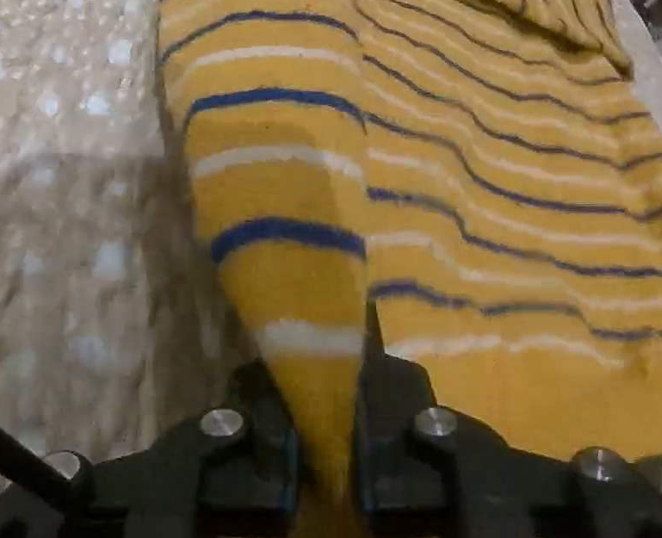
Q1. How far away does the surface at 205,48 sit from the point where this was shot?
A1. 0.169 m

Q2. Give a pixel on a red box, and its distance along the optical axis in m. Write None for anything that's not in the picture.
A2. None

Q3. Under 0.099 m from the camera, the yellow sweater at 421,137? Yes or no? Write None for anything that's not in the picture.
A3. No

Q4. Range to the surface at 269,371?
A4. 0.102 m

